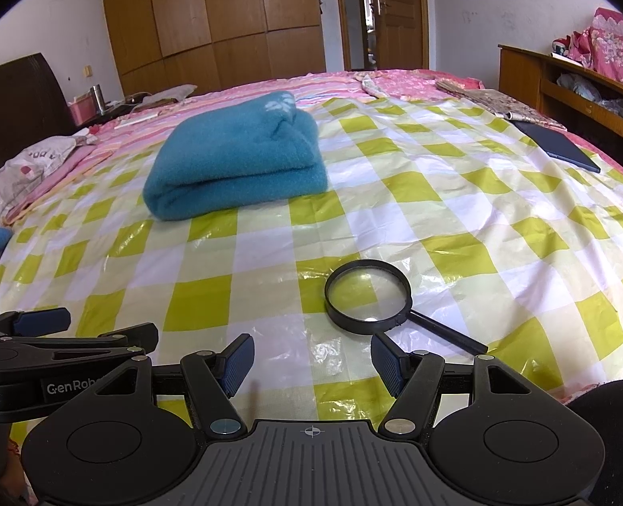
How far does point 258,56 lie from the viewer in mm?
1877

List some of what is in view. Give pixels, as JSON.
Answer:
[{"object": "magnifying glass", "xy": [369, 296]}]

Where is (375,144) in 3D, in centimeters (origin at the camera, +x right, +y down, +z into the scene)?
(9.0, -15.5, 39.8)

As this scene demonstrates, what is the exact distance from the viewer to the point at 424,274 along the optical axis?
0.216 m

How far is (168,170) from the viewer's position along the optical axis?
11.39 inches

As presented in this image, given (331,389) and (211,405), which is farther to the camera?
(331,389)

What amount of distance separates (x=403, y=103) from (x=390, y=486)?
0.694 meters

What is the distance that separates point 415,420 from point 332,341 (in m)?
0.131

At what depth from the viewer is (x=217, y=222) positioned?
304 millimetres

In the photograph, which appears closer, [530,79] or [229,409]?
[229,409]

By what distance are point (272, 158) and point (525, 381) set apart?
0.940 ft

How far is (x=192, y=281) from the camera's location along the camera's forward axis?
0.243 m

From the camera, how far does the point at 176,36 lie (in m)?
1.636

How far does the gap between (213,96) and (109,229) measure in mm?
994

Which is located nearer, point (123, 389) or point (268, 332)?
point (123, 389)

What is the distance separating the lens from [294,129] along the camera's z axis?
0.324 meters

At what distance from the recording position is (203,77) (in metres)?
1.909

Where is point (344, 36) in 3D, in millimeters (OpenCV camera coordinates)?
(304, -2028, 2240)
